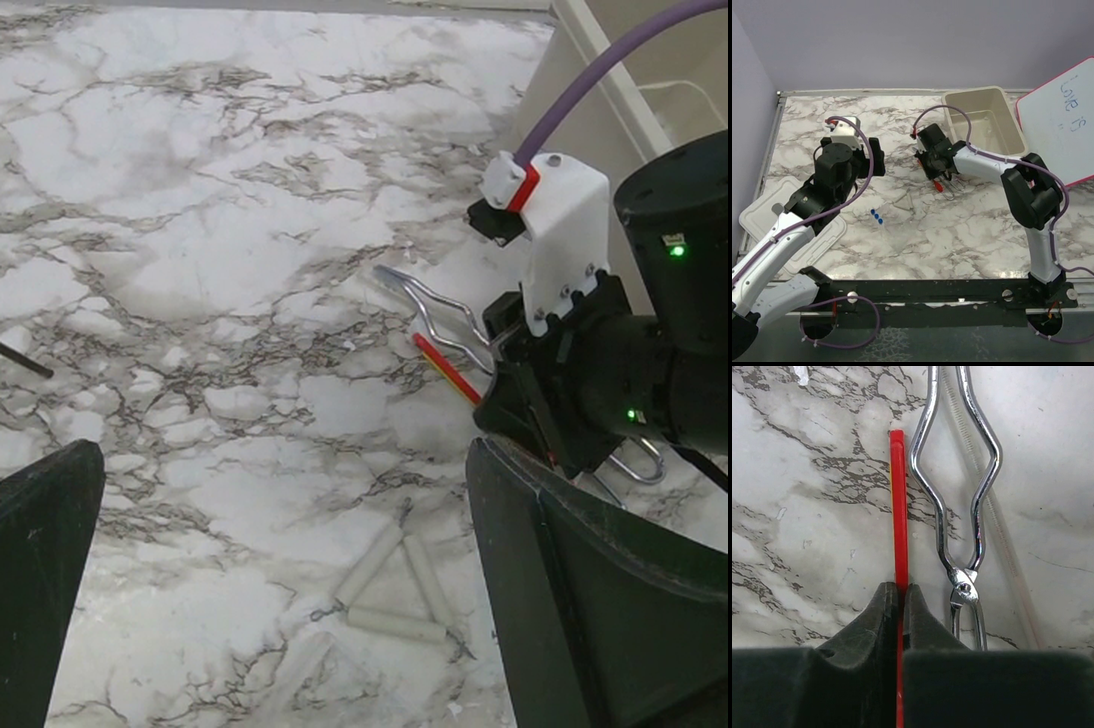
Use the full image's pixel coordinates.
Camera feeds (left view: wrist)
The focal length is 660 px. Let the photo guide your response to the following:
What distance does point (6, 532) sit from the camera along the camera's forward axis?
0.10 m

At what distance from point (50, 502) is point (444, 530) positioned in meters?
0.32

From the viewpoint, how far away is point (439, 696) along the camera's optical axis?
0.36m

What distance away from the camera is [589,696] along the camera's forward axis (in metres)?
0.09

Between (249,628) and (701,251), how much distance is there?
283mm

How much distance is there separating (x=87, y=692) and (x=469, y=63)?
535mm

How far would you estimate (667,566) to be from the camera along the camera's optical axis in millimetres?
80

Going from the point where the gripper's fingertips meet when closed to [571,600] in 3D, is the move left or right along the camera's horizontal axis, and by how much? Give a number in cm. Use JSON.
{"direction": "right", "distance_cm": 4.7}

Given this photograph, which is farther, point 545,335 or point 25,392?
point 25,392

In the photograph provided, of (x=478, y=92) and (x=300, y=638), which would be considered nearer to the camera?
(x=300, y=638)

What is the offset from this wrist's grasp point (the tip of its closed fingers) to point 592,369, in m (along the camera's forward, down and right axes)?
(0.155, -0.018, 0.120)

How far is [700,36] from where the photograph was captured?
503mm

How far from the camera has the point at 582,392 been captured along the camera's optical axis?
0.31 meters

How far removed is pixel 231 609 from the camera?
0.35m

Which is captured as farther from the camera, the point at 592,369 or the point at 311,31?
the point at 311,31

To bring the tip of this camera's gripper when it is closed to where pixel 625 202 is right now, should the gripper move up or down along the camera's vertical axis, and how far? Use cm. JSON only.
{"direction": "up", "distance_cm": 7.7}

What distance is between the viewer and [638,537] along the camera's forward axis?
3.65 inches

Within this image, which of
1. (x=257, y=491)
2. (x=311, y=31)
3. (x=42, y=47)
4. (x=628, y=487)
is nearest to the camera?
(x=257, y=491)

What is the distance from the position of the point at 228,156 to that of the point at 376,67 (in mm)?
157

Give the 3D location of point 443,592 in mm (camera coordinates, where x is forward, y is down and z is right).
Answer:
(383, 133, 46)

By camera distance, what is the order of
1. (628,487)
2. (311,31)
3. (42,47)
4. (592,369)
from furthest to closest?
(311,31), (42,47), (628,487), (592,369)

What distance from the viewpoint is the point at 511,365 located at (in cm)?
31.0

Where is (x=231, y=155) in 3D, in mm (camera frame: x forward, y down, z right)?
(471, -151, -97)

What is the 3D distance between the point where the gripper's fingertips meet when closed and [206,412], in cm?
25.8

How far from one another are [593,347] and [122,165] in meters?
0.33

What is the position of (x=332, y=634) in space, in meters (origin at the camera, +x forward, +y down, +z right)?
(0.361, 0.150, -0.018)

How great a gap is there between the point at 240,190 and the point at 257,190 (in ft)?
0.04
